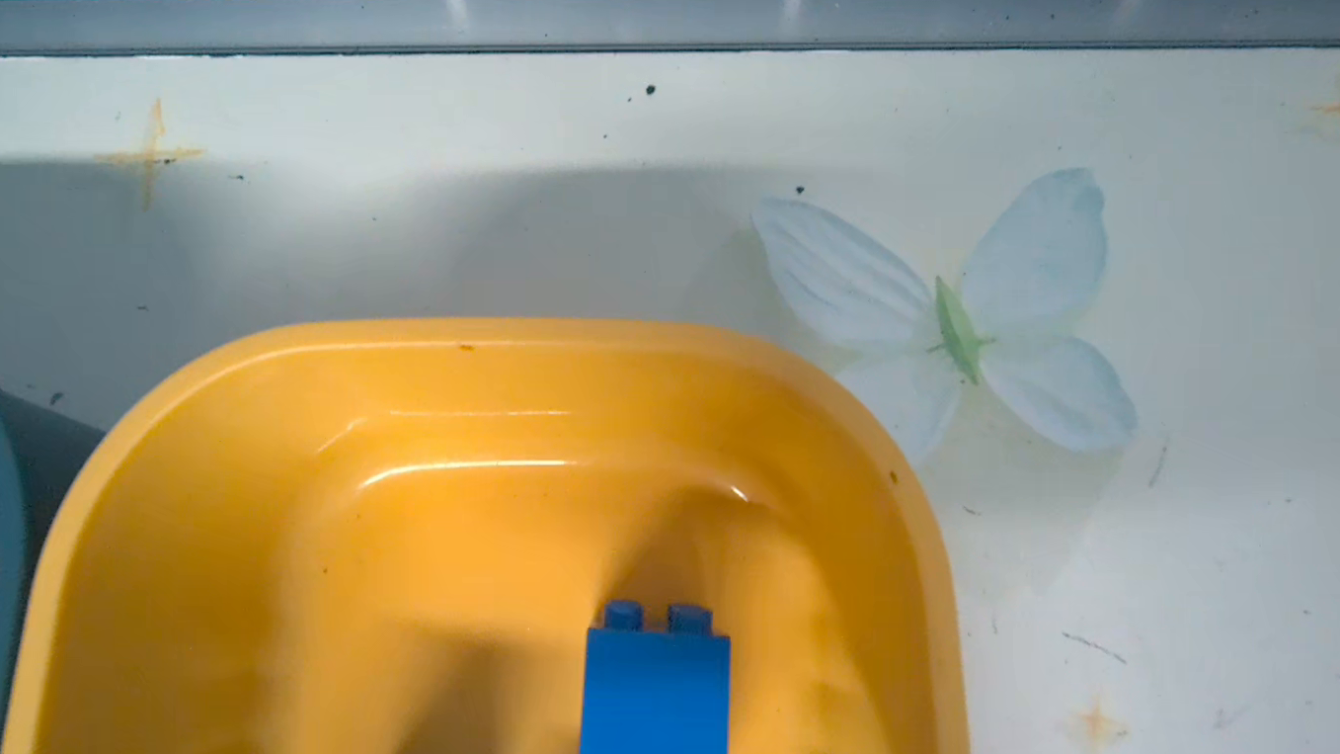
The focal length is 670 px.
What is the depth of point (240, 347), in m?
0.13
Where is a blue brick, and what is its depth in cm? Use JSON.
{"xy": [652, 731], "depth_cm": 14.2}
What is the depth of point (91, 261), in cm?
20.3
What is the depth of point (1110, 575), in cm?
18.3
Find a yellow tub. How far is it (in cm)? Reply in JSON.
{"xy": [286, 380], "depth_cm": 13.4}
